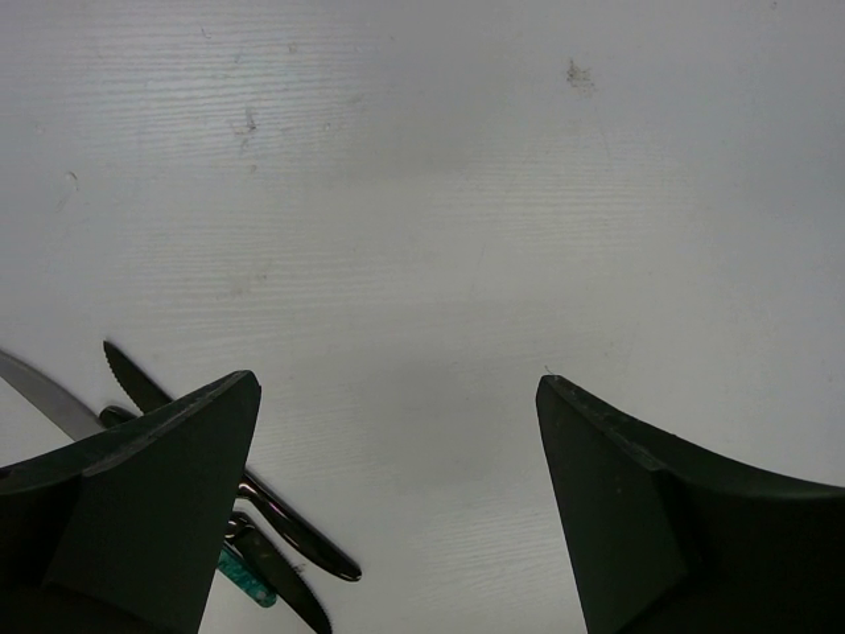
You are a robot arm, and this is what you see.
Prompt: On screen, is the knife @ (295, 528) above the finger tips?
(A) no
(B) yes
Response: A

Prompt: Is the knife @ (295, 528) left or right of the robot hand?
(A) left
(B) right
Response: A

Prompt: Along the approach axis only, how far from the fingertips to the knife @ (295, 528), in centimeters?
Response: 2.6 centimeters

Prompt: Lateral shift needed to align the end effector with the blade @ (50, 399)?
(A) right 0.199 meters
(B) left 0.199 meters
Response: B

